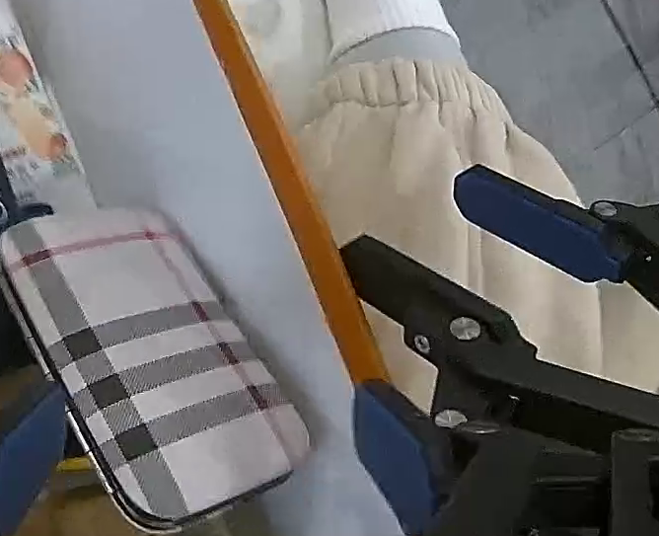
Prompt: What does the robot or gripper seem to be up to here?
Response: Picking up or placing a plaid case

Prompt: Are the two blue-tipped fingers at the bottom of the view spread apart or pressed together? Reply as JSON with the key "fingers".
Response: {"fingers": "spread apart"}

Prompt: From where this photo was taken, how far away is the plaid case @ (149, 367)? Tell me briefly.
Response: The distance from the camera to the plaid case @ (149, 367) is 7.6 inches.

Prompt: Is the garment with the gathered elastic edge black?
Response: No, it is cream coloured.

